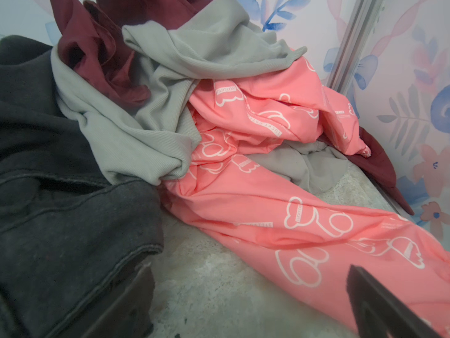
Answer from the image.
Prompt: If you were aiming the camera, would you swing it right or left to put the cloth located at (61, 228) dead centre?
Response: left

Prompt: When adding a border on one side to centre the cloth located at (61, 228), which side gets the border, right or left?
Response: left

Prompt: To centre the maroon garment located at (376, 165) in the next shot, should the wrist yaw left or right?
Response: right

